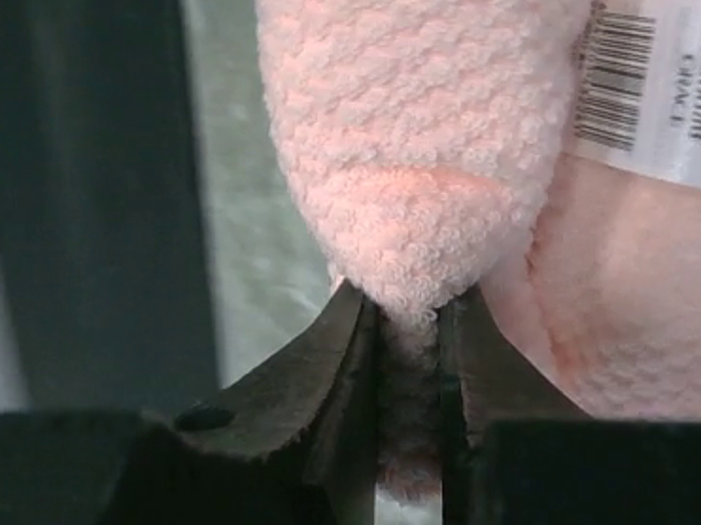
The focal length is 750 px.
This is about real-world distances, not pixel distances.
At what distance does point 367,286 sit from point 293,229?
8.0 cm

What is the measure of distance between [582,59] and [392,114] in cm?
3.7

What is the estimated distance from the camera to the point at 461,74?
0.355 ft

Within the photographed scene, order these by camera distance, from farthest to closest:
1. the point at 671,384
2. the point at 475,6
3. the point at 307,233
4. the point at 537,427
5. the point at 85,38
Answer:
the point at 85,38
the point at 307,233
the point at 671,384
the point at 475,6
the point at 537,427

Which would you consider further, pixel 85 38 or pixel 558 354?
pixel 85 38

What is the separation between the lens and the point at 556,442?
0.033 meters

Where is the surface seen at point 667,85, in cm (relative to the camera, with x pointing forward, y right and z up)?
(11.4, 5.1, 2.9)

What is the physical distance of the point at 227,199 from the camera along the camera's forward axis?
208mm

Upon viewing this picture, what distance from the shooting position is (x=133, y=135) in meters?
0.221

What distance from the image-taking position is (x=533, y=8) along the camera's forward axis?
0.352ft

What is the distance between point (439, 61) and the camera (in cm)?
10.8

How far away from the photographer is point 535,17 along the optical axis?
10.8 centimetres

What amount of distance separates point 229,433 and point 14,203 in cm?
21.9

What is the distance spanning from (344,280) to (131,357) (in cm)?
14.5

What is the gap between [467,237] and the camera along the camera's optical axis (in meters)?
0.113

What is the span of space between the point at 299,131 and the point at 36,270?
0.181 m

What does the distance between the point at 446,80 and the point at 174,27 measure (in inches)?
4.56

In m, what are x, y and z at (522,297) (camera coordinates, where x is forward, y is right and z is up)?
(0.131, 0.031, -0.006)

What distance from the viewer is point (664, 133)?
116 millimetres

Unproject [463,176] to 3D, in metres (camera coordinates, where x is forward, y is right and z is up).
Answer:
(0.113, 0.018, 0.013)

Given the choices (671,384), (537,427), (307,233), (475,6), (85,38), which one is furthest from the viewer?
(85,38)

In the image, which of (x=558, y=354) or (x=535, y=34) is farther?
(x=558, y=354)

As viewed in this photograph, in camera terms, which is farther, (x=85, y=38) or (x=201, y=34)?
(x=85, y=38)
